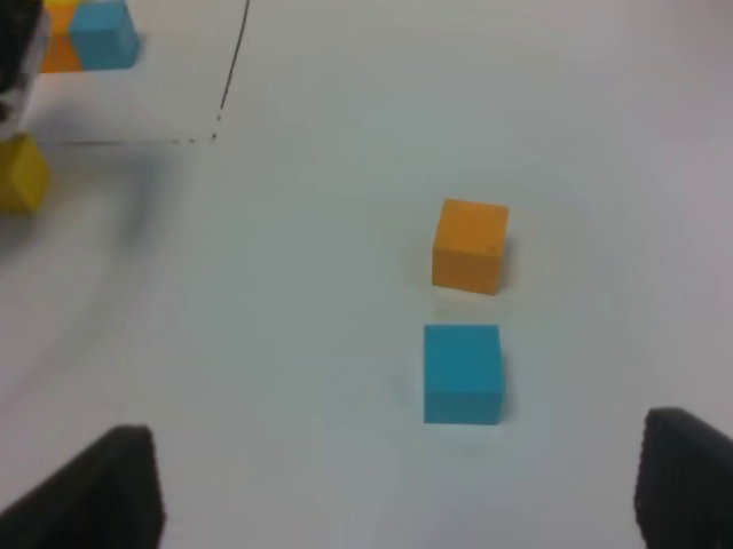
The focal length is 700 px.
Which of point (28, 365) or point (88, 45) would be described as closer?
point (28, 365)

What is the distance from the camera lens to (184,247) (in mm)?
474

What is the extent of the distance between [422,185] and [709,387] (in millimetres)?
225

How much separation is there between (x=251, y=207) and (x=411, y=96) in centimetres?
16.5

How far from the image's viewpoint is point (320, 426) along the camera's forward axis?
1.275ft

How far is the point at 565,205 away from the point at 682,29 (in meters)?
0.238

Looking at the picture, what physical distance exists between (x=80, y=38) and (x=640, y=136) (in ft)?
1.450

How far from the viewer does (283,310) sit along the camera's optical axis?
0.438 meters

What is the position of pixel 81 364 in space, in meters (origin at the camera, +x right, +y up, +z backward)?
(-0.172, -0.053, -0.421)

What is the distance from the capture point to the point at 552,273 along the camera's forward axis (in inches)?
17.52

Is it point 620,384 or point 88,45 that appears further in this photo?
point 88,45

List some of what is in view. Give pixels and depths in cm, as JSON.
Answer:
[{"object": "orange block", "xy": [470, 244], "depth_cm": 41.3}]

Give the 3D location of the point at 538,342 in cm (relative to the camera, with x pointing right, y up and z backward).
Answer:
(10.1, -4.0, -41.4)

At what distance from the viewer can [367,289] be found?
0.444 m

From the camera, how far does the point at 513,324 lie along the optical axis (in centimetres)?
42.3

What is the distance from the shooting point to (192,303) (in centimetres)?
44.5

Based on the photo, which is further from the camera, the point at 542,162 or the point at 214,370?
the point at 542,162

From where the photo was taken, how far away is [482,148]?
1.704ft
